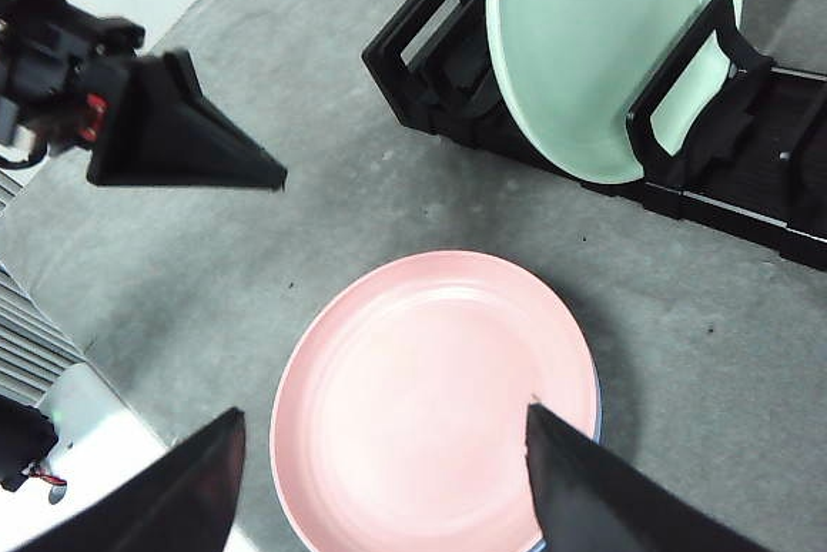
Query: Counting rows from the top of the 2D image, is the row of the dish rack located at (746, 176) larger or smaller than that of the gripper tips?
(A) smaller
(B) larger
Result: (A)
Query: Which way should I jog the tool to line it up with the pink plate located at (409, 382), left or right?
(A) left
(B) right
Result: (B)
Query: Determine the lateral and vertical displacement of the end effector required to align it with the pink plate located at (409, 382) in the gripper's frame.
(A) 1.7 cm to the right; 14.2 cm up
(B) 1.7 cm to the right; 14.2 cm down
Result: (B)
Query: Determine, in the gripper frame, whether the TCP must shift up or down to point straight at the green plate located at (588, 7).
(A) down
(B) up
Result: (B)
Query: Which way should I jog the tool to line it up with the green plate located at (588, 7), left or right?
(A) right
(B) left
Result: (A)
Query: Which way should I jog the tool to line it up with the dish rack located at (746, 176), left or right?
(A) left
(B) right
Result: (B)
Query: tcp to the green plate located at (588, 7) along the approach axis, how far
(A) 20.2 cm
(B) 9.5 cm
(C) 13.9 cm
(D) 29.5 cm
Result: (D)
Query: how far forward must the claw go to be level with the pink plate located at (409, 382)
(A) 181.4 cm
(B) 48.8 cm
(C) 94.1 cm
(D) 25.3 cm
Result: (D)
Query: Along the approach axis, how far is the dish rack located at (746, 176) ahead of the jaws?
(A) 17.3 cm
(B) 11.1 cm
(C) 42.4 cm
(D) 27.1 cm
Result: (D)
